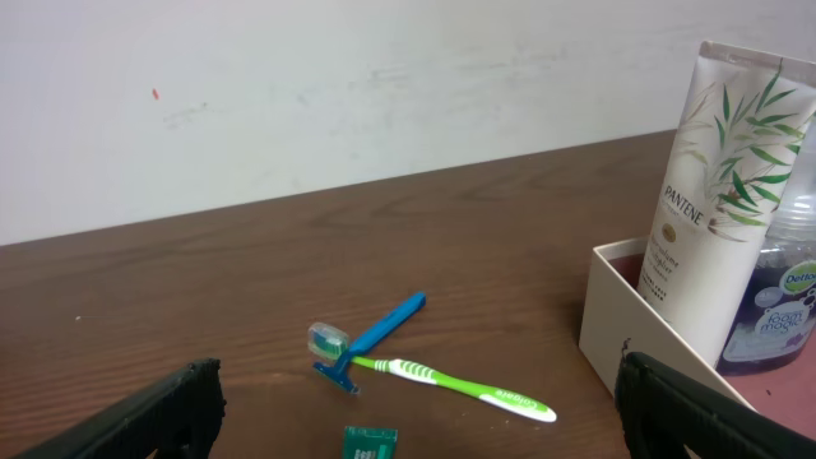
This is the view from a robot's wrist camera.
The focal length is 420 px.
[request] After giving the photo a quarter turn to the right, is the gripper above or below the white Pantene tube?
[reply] above
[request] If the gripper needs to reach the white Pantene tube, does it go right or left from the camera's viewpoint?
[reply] right
